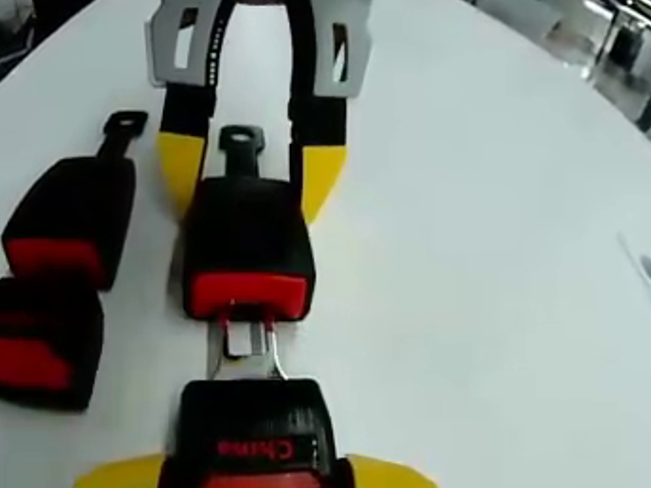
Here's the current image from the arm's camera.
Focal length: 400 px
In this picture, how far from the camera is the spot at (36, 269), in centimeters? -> 13.4 centimeters
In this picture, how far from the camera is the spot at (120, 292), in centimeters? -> 15.7 centimeters
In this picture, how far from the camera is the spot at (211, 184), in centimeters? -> 18.1 centimeters
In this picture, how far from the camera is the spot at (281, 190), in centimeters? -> 18.6 centimeters
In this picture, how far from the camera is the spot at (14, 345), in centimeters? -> 10.0 centimeters
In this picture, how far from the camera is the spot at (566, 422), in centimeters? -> 16.7 centimeters
